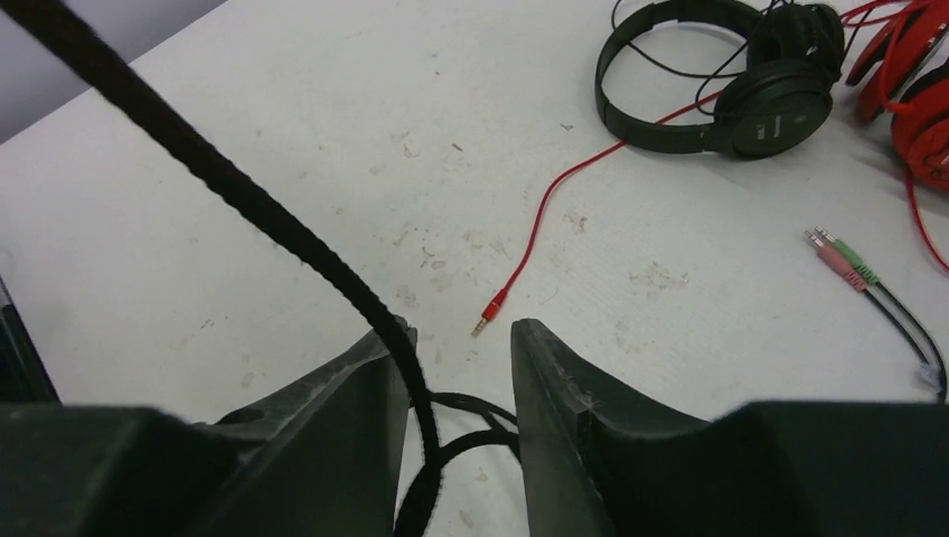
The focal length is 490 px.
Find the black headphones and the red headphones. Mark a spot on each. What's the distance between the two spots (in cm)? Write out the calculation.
Black headphones: pixel (776, 103), depth ~ 31.1 cm
Red headphones: pixel (904, 44), depth ~ 30.4 cm
Difference across the image ~ 8.5 cm
Depth difference = 31.1 - 30.4 = 0.7 cm
Distance = sqrt(difference across the image**2 + depth difference**2) = sqrt(8.5**2 + 0.7**2) = 8.5 cm
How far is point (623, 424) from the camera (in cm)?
6.7
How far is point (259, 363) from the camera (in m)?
0.338
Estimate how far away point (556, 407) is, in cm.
8.2
